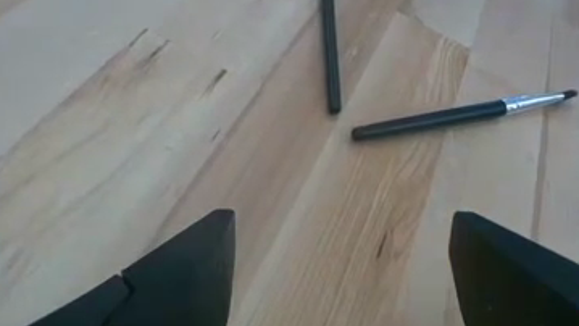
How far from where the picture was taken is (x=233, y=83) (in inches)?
8.22

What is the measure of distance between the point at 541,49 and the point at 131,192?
23.9 centimetres

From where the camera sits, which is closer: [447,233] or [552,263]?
[552,263]

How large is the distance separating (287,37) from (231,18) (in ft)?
0.087

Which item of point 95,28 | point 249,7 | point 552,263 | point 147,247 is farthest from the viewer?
point 249,7

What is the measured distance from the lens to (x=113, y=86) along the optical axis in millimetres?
191

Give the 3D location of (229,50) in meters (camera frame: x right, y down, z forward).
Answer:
(-0.025, -0.047, 0.219)

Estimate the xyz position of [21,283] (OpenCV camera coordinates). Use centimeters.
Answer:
(-7.3, 3.3, 14.4)

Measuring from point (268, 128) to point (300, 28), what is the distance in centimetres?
6.6

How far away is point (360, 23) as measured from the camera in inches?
10.11

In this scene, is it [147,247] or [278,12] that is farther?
[278,12]

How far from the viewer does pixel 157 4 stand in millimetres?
224

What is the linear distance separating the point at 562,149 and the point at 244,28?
158 millimetres

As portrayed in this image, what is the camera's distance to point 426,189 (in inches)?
8.02

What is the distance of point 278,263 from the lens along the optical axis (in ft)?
0.552

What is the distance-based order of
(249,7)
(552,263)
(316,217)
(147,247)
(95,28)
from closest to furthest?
(552,263), (147,247), (316,217), (95,28), (249,7)

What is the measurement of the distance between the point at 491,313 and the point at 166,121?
13.3 centimetres

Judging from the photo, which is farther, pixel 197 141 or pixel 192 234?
pixel 197 141

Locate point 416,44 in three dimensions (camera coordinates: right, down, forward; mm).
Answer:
(64, -60, 259)

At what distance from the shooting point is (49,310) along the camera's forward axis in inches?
5.57

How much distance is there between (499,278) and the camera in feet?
0.277

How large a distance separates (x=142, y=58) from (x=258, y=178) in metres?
0.068

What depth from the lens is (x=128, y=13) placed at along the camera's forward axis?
0.216 metres
